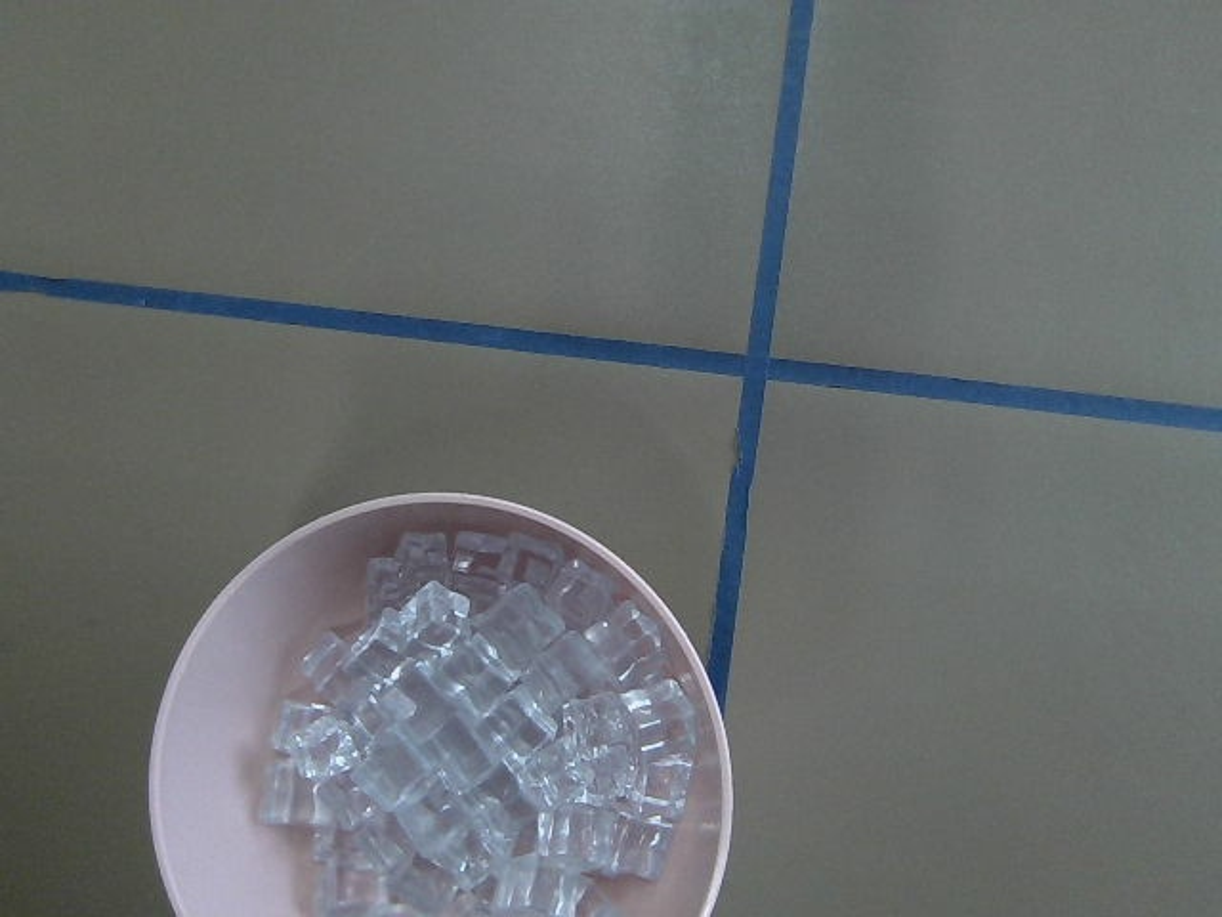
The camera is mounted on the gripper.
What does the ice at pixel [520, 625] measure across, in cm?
Approximately 2.5 cm.
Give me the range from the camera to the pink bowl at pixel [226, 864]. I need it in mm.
The depth is 330 mm.
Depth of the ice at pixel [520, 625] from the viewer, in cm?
Depth: 33.6 cm.
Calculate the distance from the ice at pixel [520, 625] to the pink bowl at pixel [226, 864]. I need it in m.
The distance is about 0.141 m.
